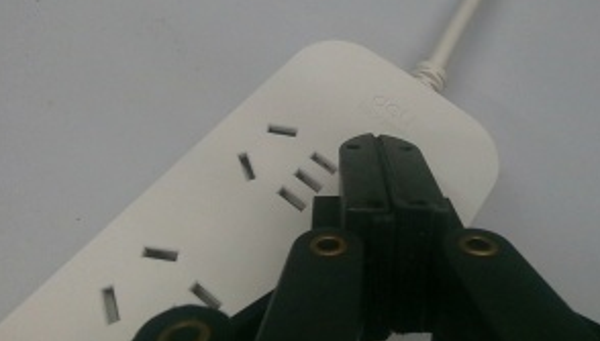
Which is farther out, the point at (186, 221) or the point at (550, 43)?
=> The point at (550, 43).
How far is it from the point at (98, 123) over to the point at (503, 266) (cm)?
=> About 13.1 cm apart.
The point at (288, 143) is it farther from camera than the point at (174, 72)? (yes/no)
=> No
Which is nearer to us in this shot, the point at (70, 264) or the point at (98, 123)?
=> Should be the point at (70, 264).
how far is the point at (288, 143) from the point at (70, 264) in real life
Answer in cm.
=> approx 5.6 cm
